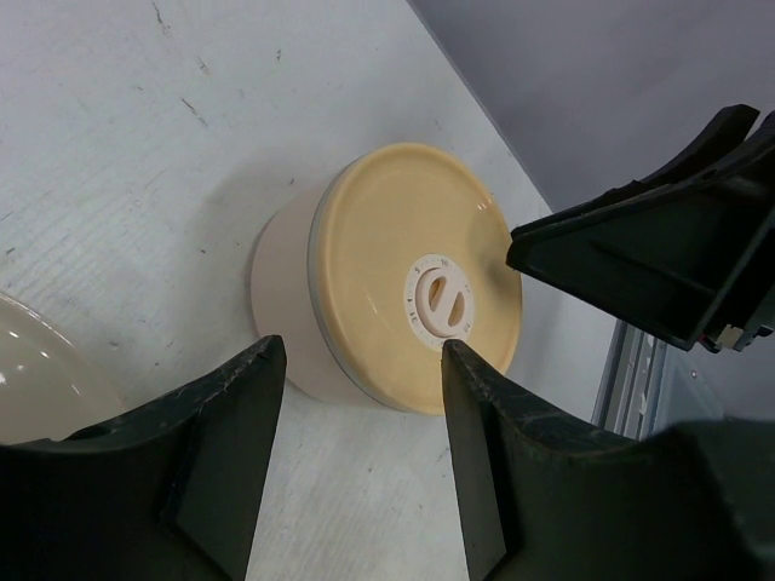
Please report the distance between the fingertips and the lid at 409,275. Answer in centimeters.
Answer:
5.5
